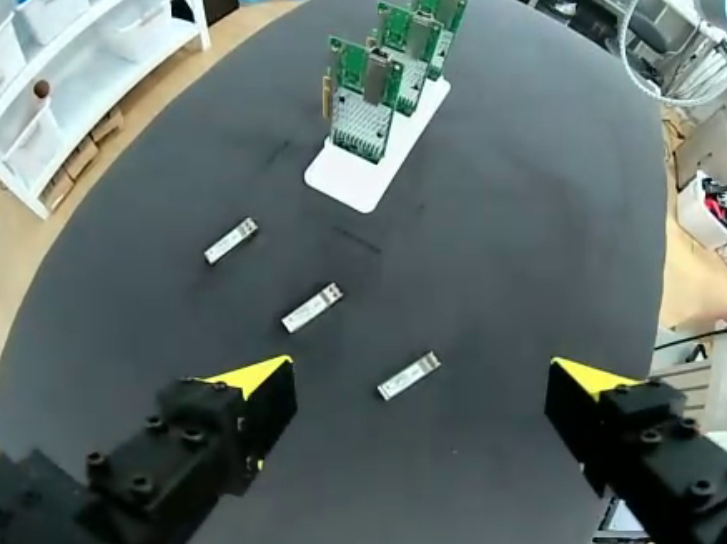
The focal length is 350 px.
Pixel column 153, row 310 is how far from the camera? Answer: About 292 millimetres.
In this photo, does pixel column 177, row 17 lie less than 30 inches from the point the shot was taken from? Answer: No.
